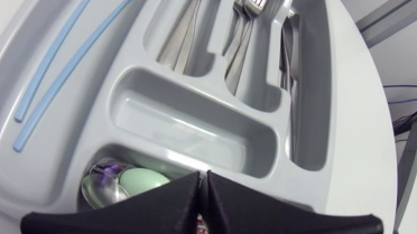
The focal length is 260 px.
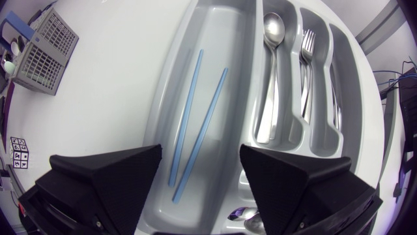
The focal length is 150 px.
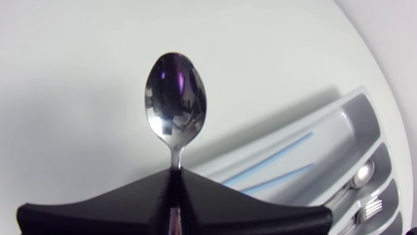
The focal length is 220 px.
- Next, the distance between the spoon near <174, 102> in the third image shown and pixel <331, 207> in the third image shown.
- roughly 276 mm
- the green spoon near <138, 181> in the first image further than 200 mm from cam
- no
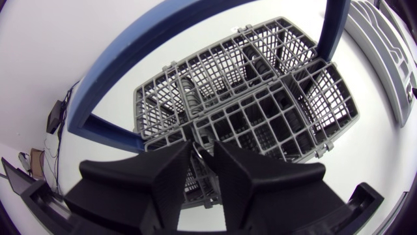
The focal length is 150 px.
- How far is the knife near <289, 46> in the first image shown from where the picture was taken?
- roughly 301 mm
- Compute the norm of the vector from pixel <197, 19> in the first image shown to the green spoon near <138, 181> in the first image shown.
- roughly 171 mm
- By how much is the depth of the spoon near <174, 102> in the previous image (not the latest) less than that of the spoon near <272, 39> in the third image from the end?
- 85 mm
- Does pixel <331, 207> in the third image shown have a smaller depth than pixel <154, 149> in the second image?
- no
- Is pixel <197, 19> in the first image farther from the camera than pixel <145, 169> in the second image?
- yes
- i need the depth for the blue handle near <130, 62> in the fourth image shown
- roughly 52 mm
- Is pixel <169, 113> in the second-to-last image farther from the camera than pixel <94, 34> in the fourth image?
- no
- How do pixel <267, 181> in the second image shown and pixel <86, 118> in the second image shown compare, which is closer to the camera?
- pixel <267, 181> in the second image shown
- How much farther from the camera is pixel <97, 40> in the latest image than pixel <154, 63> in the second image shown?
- 252 mm
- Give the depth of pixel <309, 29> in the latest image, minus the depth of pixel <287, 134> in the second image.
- 96 mm
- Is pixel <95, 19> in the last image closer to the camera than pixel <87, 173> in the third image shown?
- no
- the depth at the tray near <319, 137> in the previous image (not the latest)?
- roughly 295 mm
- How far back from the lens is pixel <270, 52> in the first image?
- roughly 255 mm
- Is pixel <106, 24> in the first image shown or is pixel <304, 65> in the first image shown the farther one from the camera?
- pixel <304, 65> in the first image shown
